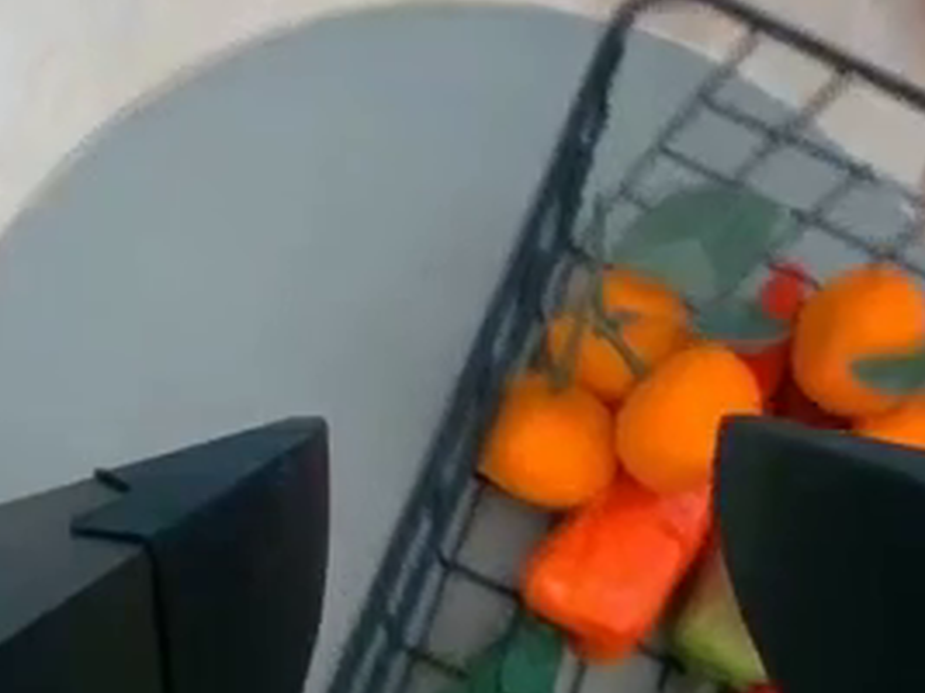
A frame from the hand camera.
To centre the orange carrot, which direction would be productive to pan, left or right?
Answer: right
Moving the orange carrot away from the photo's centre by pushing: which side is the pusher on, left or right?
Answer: left
